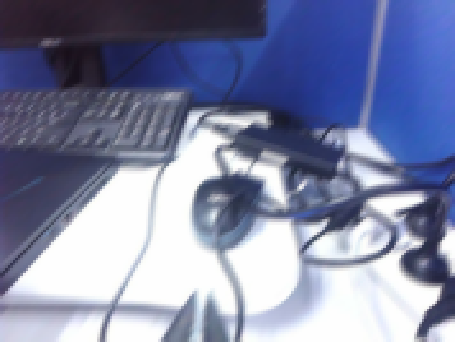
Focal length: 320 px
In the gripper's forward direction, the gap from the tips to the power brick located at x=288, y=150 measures 28.3cm.
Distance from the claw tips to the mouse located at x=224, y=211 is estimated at 15.9cm.
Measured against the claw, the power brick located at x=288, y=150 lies right.
